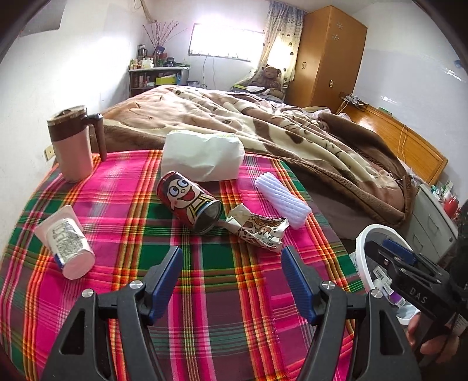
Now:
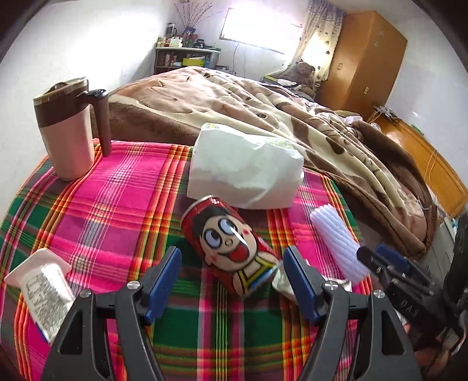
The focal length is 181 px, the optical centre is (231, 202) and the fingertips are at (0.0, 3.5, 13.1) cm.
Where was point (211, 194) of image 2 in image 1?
[173, 170]
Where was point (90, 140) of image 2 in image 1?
[90, 151]
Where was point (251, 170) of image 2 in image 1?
[202, 154]
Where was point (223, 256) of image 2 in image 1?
[180, 199]
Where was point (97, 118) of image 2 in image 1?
[97, 134]
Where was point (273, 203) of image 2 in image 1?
[222, 175]
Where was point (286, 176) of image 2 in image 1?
[227, 155]
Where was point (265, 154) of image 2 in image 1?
[211, 143]
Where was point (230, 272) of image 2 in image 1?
[184, 208]
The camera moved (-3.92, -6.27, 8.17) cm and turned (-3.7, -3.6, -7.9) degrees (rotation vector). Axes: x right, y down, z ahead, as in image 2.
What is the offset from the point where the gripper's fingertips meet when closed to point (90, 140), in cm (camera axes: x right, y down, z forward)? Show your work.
Match in image 1: (90, 151)
Lens distortion: too large to triangulate
Estimated depth: about 18.3 cm
Right of the camera: about -19.7 cm
Down from the camera: about -8.6 cm
Offset = (right, down, depth) - fingertips = (-19.7, -8.6, 18.3) - (0.0, 3.5, 13.1) = (-19.7, -12.1, 5.2) cm
Would the fingertips close on that exact spot? no
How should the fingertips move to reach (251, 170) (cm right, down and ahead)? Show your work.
Match in image 1: (202, 154)
Lens distortion: small
With the camera's turn undone = (202, 154) rotated by (3.7, 3.6, 7.9) degrees = (221, 139)
Parallax in y = 139 - 170 = -31 px
Pixels from centre = 139 - 202 = -63 px
Depth = (focal length * move down - pixels from centre * move ahead) / parallax = (181 * (-6.27) - (-63) * 8.17) / (-31) = (-1134.87 - (-514.71)) / (-31) = -620.16 / (-31) = 20.0 cm
Right of the camera: about 2.3 cm
Down from the camera: about -3.6 cm
Offset = (right, down, depth) - fingertips = (2.3, -3.6, 20.0) - (0.0, 3.5, 13.1) = (2.3, -7.1, 6.9) cm
Would the fingertips close on that exact spot? no
